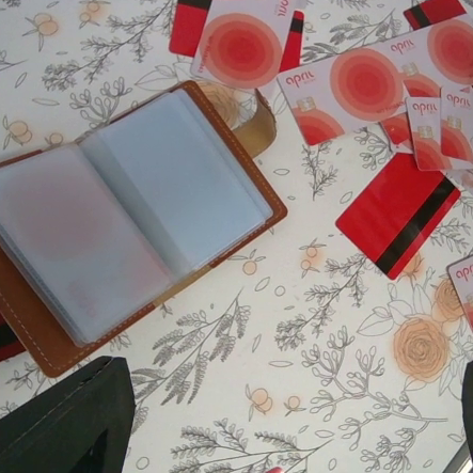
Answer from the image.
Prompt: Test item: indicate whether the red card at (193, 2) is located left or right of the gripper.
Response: For the red card at (193, 2), it's left.

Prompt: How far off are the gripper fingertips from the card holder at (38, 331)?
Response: Something like 16.1 centimetres.

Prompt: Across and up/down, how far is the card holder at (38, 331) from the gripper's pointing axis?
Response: Move 11.6 centimetres left and 6.3 centimetres down.

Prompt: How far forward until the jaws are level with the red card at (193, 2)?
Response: That'd be 26.0 centimetres.

